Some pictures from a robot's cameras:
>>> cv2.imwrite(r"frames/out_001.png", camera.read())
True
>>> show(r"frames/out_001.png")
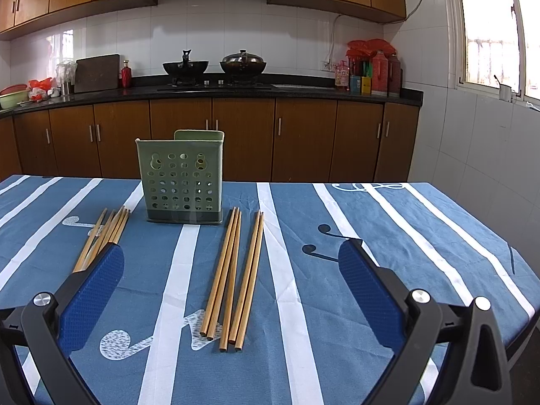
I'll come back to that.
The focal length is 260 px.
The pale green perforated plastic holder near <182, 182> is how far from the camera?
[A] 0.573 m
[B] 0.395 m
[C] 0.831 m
[B] 0.395 m
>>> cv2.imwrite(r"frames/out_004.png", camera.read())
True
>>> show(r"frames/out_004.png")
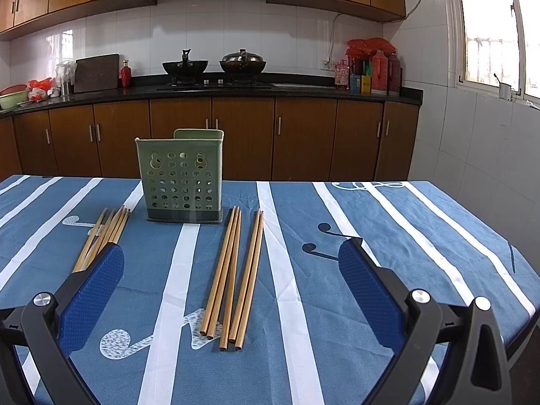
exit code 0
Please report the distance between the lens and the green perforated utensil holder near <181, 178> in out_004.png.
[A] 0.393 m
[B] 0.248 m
[A] 0.393 m
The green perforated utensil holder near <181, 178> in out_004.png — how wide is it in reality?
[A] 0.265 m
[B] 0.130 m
[B] 0.130 m
